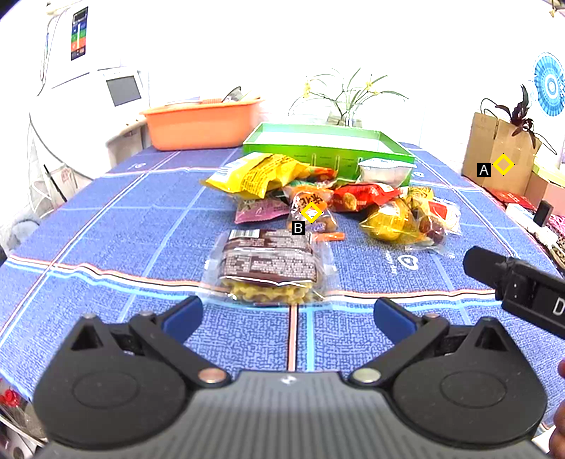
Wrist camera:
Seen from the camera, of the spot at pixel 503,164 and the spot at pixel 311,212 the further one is the spot at pixel 503,164.
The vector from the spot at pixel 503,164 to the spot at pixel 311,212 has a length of 82.4 cm.
